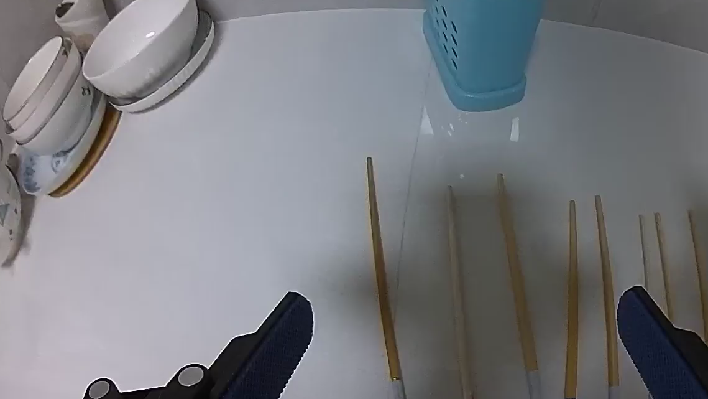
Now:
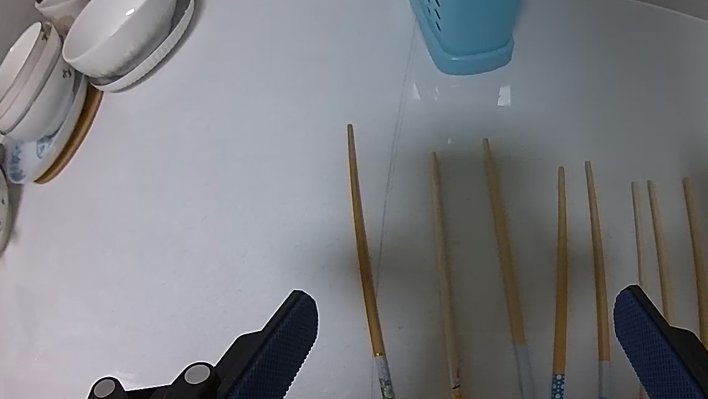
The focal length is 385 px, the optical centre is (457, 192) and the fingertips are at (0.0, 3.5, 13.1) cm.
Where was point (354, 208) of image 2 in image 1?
[373, 239]
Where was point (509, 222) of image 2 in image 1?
[521, 254]
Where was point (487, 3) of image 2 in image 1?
[501, 42]
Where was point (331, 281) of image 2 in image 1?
[349, 309]
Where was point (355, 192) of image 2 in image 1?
[374, 223]
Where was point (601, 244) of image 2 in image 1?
[610, 274]
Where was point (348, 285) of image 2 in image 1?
[366, 313]
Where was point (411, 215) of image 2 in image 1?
[428, 248]
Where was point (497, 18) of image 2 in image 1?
[511, 58]
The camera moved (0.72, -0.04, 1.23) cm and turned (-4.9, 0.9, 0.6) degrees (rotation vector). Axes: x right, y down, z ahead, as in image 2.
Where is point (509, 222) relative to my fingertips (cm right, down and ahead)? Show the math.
Same point in image 1: (521, 254)
Lens distortion: small
Without the rotation = (521, 254) rotated by (4.9, -0.9, -0.6) degrees = (515, 220)
Disparity in x = 515 - 509 = 6 px, too small to triangulate
Depth by eye: about 29.8 cm
Right of the camera = (x - centre x) * depth / focal length = (509 - 457) * 29.8 / 385 = 4.0 cm
Down from the camera = (y - centre y) * depth / focal length = (222 - 192) * 29.8 / 385 = 2.3 cm
From the fingertips = (right, down, depth) - fingertips = (4.0, 2.3, 29.8) - (0.0, 3.5, 13.1) = (4.0, -1.2, 16.7) cm
Would the fingertips close on that exact spot? no
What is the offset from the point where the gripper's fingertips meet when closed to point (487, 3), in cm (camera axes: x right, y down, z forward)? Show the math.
Same point in image 1: (501, 42)
Lens distortion: too large to triangulate
Depth by eye: about 27.7 cm
Right of the camera: about 2.3 cm
Down from the camera: about -14.9 cm
From the fingertips = (right, down, depth) - fingertips = (2.3, -14.9, 27.7) - (0.0, 3.5, 13.1) = (2.3, -18.4, 14.6) cm
Would the fingertips close on that exact spot? no
